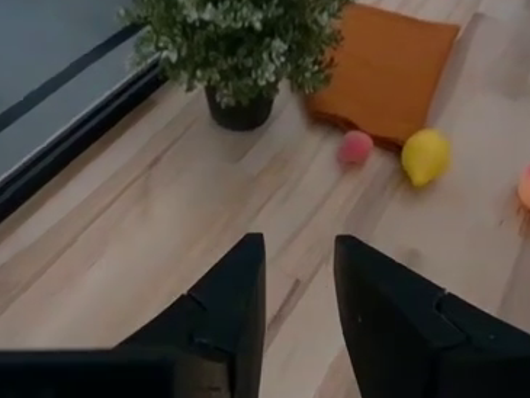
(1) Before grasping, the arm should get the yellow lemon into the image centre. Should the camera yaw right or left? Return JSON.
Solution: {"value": "right"}
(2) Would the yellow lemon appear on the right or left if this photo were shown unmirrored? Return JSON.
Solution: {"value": "right"}
